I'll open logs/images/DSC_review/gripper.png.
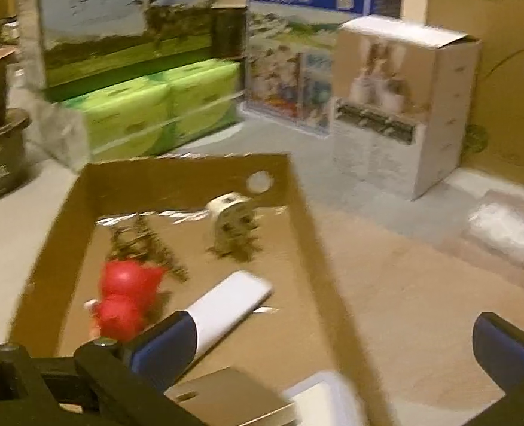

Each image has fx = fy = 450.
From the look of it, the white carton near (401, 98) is forty-five centimetres from the camera.
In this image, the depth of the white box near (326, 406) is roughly twenty-two centimetres.
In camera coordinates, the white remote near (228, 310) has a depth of thirty-three centimetres.
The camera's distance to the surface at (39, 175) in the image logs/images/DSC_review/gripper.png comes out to fifty-five centimetres.
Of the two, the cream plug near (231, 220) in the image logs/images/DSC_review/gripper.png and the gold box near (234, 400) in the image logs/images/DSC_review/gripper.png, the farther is the cream plug.
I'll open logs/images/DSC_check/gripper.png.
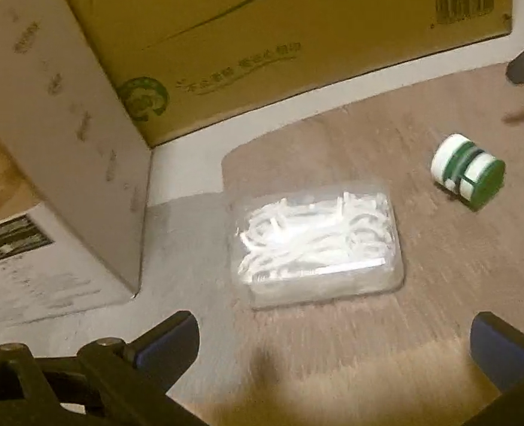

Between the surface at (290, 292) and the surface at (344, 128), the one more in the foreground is the surface at (290, 292).
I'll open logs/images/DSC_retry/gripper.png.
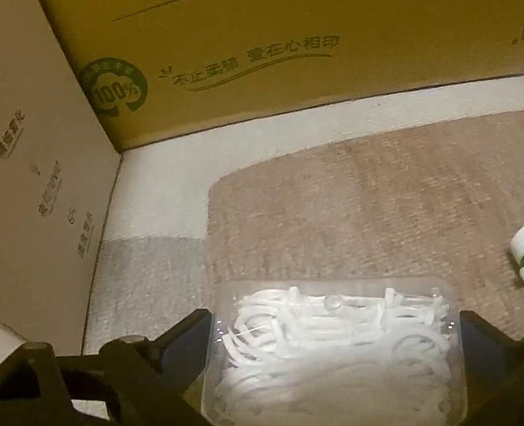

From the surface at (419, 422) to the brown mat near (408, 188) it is eleven centimetres.
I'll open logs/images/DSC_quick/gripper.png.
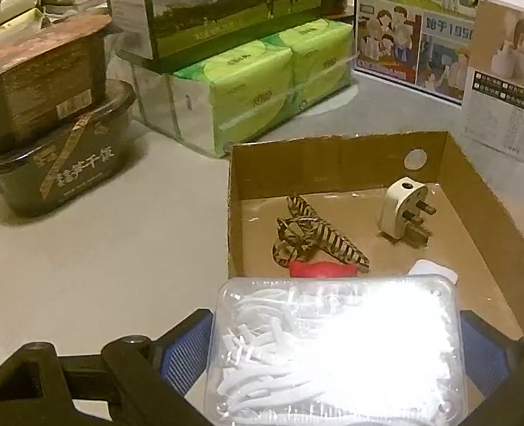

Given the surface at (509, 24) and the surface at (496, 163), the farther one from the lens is the surface at (496, 163).
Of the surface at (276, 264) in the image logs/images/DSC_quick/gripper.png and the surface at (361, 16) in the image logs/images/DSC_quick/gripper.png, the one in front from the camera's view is the surface at (276, 264) in the image logs/images/DSC_quick/gripper.png.
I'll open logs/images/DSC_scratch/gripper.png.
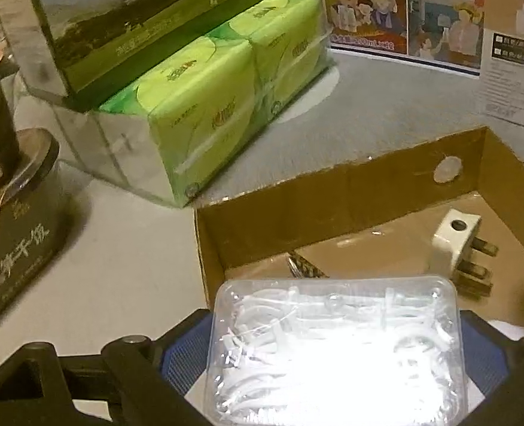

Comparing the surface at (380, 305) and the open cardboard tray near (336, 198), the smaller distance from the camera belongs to the surface at (380, 305).
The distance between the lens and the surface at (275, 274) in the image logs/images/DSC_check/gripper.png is twenty-two centimetres.
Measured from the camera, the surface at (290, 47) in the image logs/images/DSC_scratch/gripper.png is forty-two centimetres away.
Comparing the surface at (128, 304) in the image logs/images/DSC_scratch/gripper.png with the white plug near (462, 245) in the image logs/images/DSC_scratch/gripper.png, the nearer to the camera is the white plug near (462, 245) in the image logs/images/DSC_scratch/gripper.png.
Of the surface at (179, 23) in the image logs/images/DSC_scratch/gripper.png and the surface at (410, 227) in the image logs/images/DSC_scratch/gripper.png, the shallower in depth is the surface at (410, 227) in the image logs/images/DSC_scratch/gripper.png.
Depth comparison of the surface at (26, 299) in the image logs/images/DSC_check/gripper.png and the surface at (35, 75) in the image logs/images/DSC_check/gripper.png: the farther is the surface at (26, 299) in the image logs/images/DSC_check/gripper.png.
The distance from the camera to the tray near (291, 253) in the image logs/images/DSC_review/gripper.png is forty-one centimetres.
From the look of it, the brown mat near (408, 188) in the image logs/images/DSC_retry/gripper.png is twenty centimetres from the camera.
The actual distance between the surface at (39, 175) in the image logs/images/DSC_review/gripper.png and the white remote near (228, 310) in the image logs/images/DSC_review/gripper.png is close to thirty-seven centimetres.
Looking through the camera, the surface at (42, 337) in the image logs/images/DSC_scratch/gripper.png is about thirty-one centimetres away.
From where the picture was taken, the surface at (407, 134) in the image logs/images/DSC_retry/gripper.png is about twenty-two centimetres away.
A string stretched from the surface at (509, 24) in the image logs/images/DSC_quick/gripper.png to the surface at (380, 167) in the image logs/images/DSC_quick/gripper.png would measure twenty-one centimetres.
